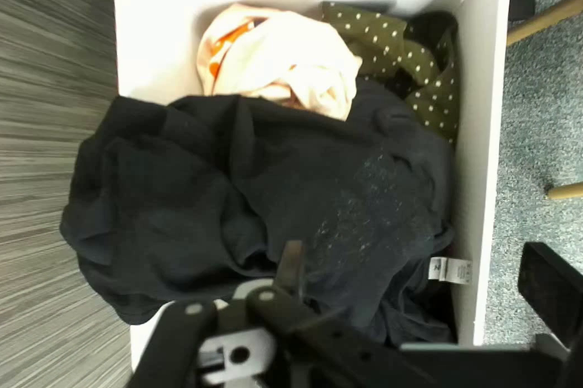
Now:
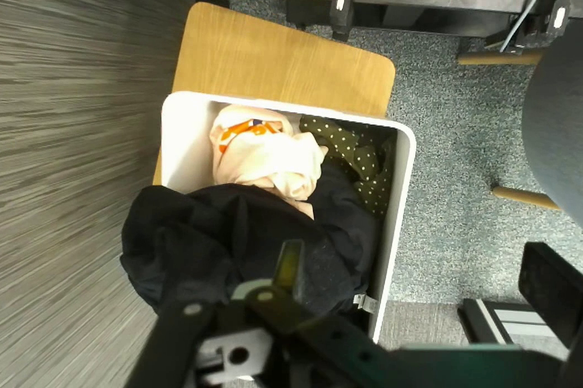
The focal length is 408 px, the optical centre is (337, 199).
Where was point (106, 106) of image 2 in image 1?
[71, 74]
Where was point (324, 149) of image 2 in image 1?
[357, 55]
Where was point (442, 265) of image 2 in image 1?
[501, 293]
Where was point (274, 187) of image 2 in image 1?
[291, 96]
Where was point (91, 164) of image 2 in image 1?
[48, 143]
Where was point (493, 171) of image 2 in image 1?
[544, 171]
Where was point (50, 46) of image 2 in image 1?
out of view
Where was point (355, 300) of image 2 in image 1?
[432, 269]
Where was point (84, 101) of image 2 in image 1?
[35, 56]
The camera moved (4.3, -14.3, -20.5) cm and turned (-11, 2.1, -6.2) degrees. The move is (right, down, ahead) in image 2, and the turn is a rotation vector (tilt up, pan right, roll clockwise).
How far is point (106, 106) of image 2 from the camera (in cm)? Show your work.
In image 1: (71, 74)
Lens distortion: small
Without the rotation = (71, 74) rotated by (11, -2.1, 6.2) degrees = (45, -56)
Disparity in y = -56 - 106 = -162 px
Pixels from centre = -56 - 199 = -255 px
Depth = (focal length · move down - pixels from centre · move ahead) / disparity = (408 · (-14.3) - (-255) · (-20.5)) / (-162) = (-5834.4 - 5227.5) / (-162) = -11061.9 / (-162) = 68.3 cm
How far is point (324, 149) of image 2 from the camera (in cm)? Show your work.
In image 1: (357, 55)
Lens distortion: small
Without the rotation = (357, 55) rotated by (11, -2.1, 6.2) degrees = (365, -38)
Disparity in y = -38 - 149 = -187 px
Pixels from centre = -38 - 199 = -237 px
Depth = (focal length · move down - pixels from centre · move ahead) / disparity = (408 · (-14.3) - (-237) · (-20.5)) / (-187) = (-5834.4 - 4858.5) / (-187) = -10692.9 / (-187) = 57.2 cm
